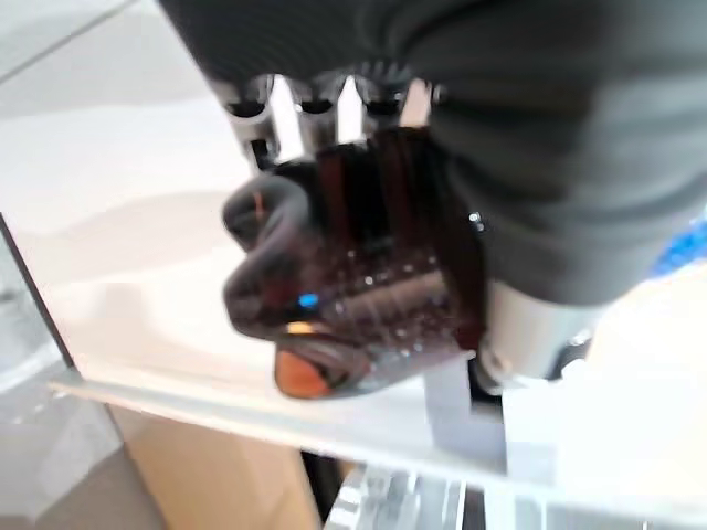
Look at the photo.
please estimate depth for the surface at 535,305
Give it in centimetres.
I'd estimate 7.5cm.
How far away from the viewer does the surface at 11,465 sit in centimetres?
About 65.6cm.
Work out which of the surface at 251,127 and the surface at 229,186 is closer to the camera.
Pretty sure it's the surface at 251,127.
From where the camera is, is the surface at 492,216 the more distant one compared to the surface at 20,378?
no
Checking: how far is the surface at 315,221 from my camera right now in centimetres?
Its depth is about 10.1cm.
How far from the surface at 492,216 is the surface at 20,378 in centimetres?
My estimate is 93.4cm.
